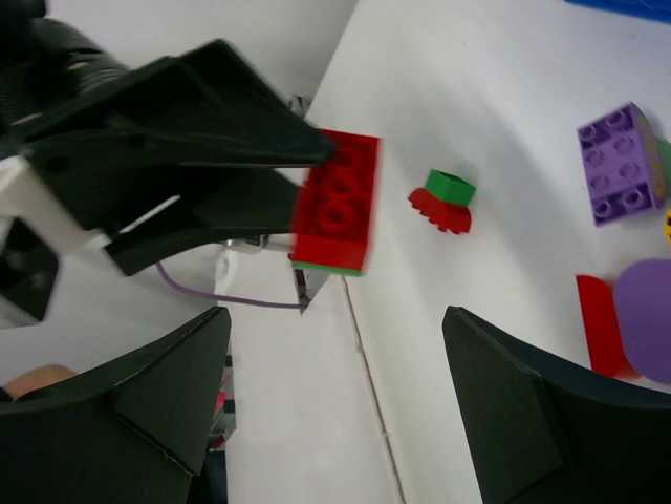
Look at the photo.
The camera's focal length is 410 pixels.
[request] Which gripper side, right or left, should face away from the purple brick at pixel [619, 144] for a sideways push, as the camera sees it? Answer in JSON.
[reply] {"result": "left"}
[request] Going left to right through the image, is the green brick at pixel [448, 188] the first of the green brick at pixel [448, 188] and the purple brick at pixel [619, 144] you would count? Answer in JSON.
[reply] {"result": "yes"}
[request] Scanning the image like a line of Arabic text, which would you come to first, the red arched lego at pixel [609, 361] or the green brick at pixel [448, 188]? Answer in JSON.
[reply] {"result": "the red arched lego"}
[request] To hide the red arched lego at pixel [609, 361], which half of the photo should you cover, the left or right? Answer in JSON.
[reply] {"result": "right"}
